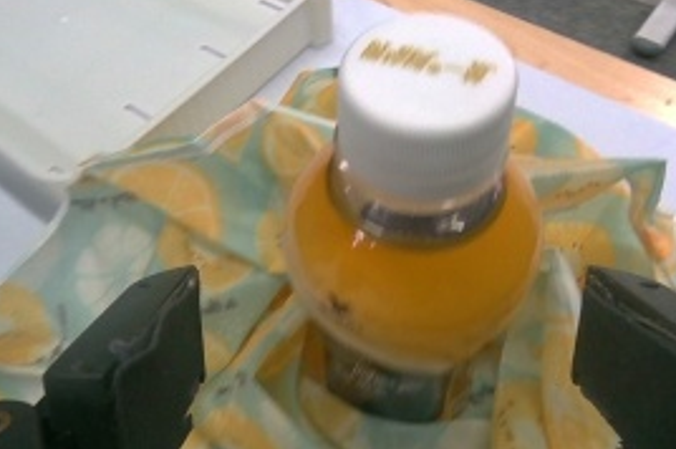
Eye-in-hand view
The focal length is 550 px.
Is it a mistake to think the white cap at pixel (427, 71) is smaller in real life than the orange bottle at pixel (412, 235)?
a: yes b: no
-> b
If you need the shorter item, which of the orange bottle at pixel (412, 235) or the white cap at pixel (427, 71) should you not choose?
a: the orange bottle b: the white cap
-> a
